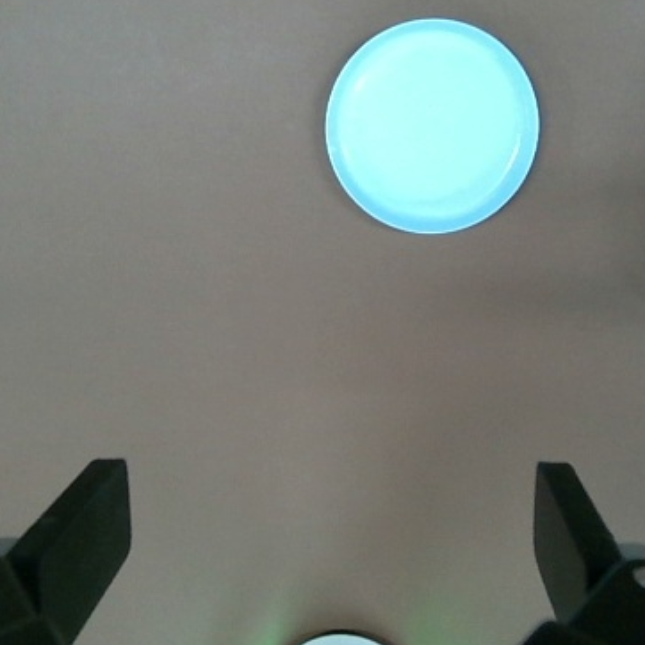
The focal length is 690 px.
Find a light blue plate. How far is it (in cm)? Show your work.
Pixel: (433, 109)
Edges: (326, 126), (538, 126)
Size in pixels = 538 − 326 = 212 px
Physical size ≈ 18.6 cm
Distance from the camera = focal length × physical size ÷ size in pixels = 690 × 18.6 ÷ 212 = 60.5 cm
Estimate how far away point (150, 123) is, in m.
0.631
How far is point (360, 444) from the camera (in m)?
0.688
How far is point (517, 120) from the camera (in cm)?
60.7
